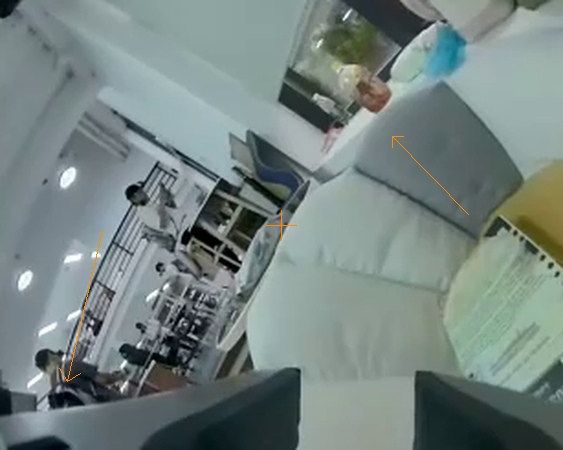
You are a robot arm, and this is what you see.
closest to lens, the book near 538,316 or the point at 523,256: book near 538,316
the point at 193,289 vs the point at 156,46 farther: point at 193,289
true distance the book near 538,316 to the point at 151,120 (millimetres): 3549
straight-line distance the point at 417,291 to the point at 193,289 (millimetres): 4811
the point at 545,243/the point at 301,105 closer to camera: point at 545,243
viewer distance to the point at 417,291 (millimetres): 414
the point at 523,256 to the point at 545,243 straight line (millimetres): 46
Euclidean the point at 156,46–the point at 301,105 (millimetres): 977
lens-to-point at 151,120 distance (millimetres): 3036
